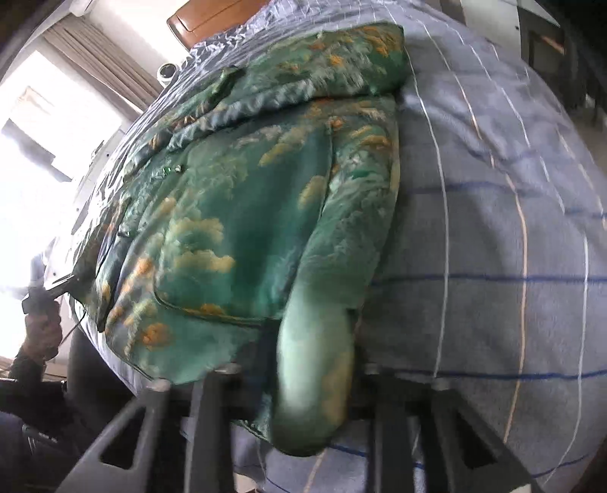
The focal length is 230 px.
From the viewpoint of this photo, the spot at (x=303, y=420) is 0.06 m away.
The distance separating the spot at (x=496, y=278) and the spot at (x=367, y=63) is roughly 0.23 m.
Of the spot at (x=496, y=278) and the spot at (x=367, y=63), nearest the camera position is the spot at (x=496, y=278).
Checking the spot at (x=450, y=281) against the spot at (x=131, y=107), the farther from the camera turns out to be the spot at (x=131, y=107).
Measured in 3D, the distance from the spot at (x=450, y=281) to the spot at (x=131, y=107) is 2.86 m.
The distance between the lens and the spot at (x=234, y=102) is 0.25 m.
